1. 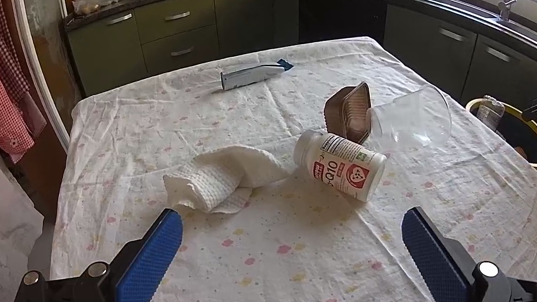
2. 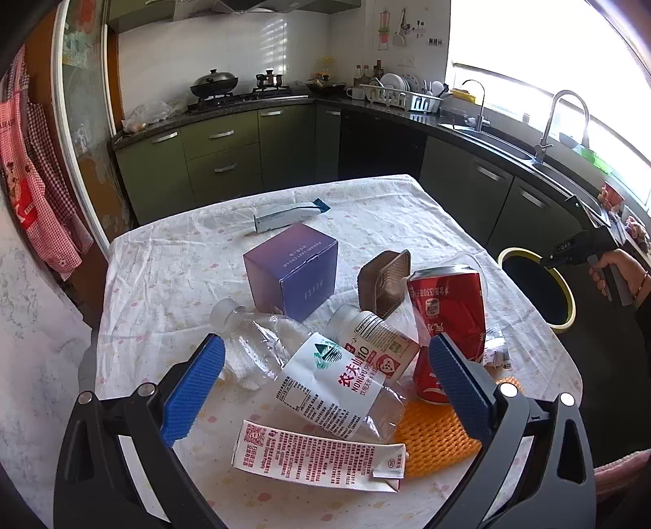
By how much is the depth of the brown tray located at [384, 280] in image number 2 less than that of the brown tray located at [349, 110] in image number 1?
4.2 cm
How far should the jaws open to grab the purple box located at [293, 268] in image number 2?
~9.8 cm
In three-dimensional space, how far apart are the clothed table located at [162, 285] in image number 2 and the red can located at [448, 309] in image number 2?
~33.5 cm
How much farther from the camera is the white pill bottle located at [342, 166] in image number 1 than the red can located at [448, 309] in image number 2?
6.5 cm
